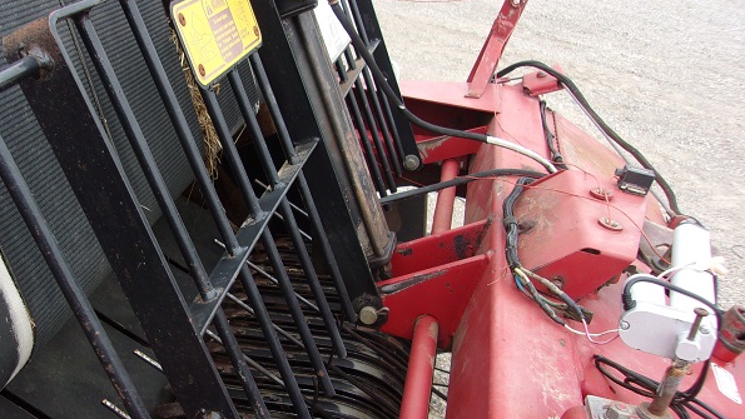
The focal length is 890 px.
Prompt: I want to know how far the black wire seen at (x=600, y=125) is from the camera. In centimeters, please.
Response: 189

